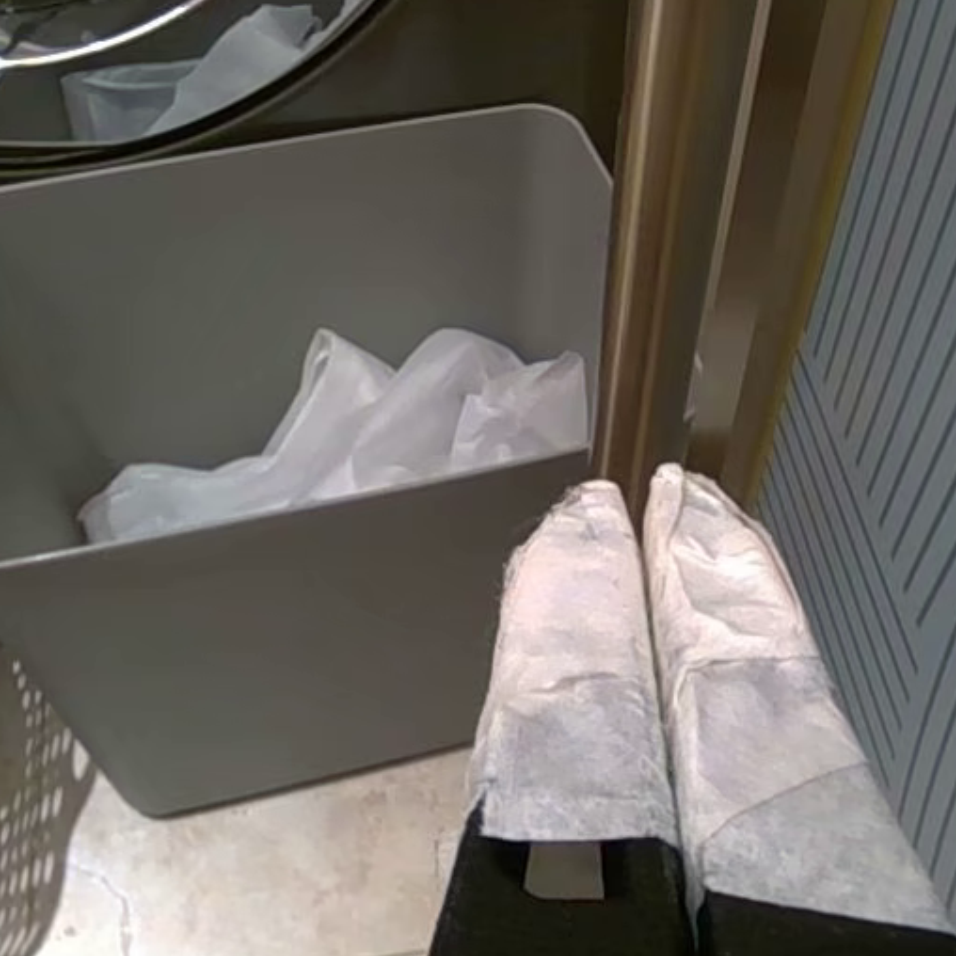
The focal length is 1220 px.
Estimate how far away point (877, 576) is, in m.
0.354
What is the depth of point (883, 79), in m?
0.315
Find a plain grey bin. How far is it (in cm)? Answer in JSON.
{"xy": [253, 652], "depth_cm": 61.9}
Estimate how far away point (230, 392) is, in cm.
79.6
